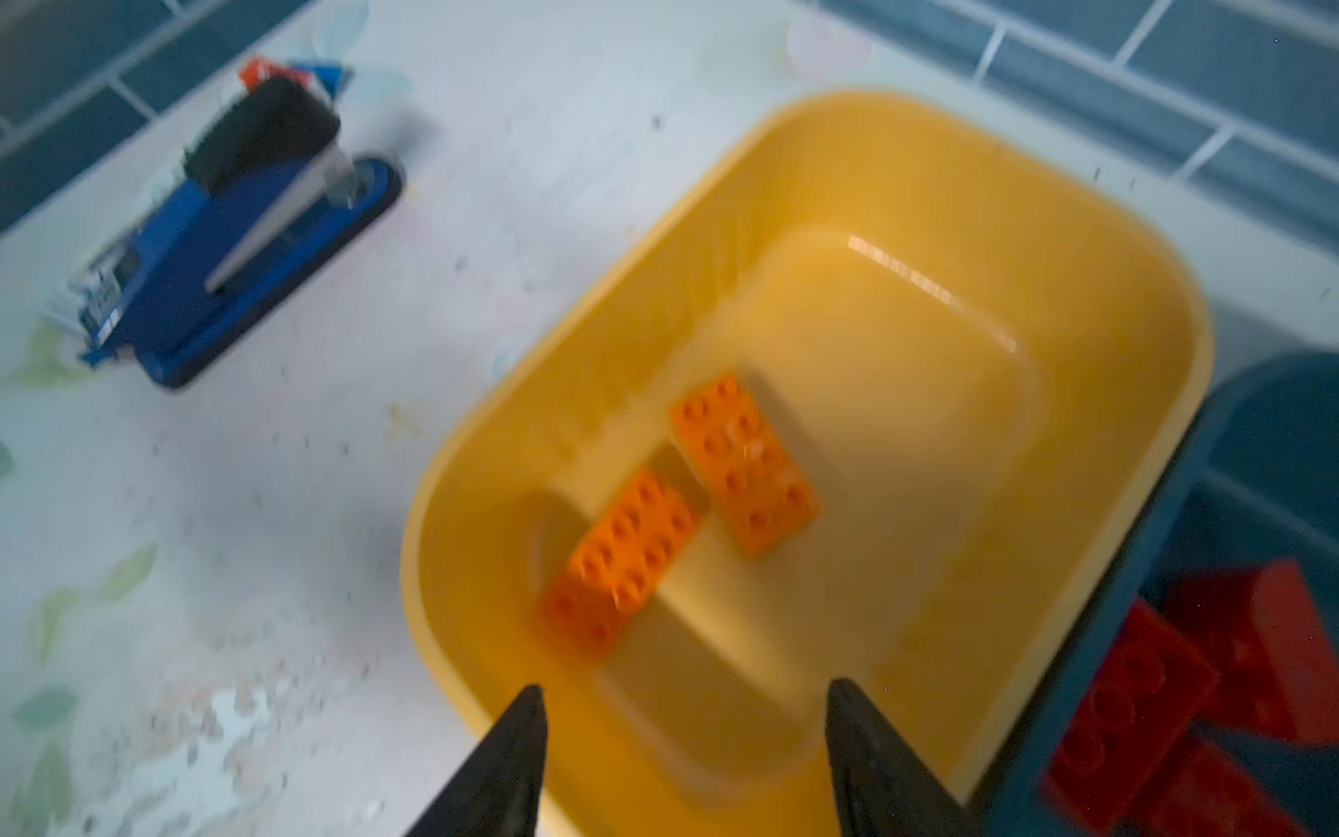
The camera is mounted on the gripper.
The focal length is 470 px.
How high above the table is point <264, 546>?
0.0 centimetres
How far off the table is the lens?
20.5 centimetres
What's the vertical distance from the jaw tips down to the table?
9.9 centimetres
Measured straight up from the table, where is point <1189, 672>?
2.9 centimetres
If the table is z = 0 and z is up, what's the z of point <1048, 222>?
5.8 centimetres
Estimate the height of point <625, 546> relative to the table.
2.2 centimetres
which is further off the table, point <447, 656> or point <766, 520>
point <447, 656>
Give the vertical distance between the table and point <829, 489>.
0.0 centimetres
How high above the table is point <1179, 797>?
2.5 centimetres
